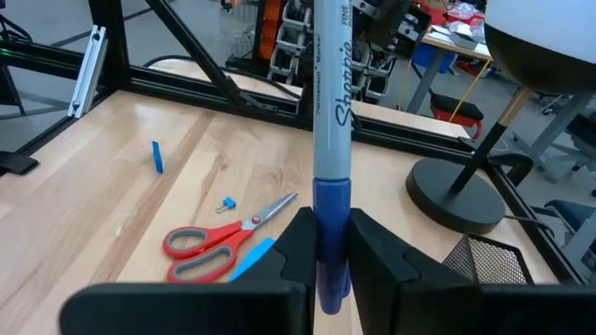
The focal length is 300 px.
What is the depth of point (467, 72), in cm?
414.5
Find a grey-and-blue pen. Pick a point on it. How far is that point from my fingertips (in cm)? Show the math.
Where the fingertips would meet: pixel (328, 220), depth ≈ 10.9 cm
Grey-and-blue pen: pixel (332, 93), depth ≈ 9.0 cm
Ahead = object depth - fingertip depth = 9.0 - 10.9 = -1.9 cm
Right of the fingertips ≈ -0.1 cm
Down from the fingertips ≈ -4.1 cm
Total distance = √(ahead² + right² + down²) = √((-1.9)² + (-0.1)² + (-4.1)²) = 4.5 cm
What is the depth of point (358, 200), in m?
0.45
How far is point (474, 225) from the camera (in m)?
0.43
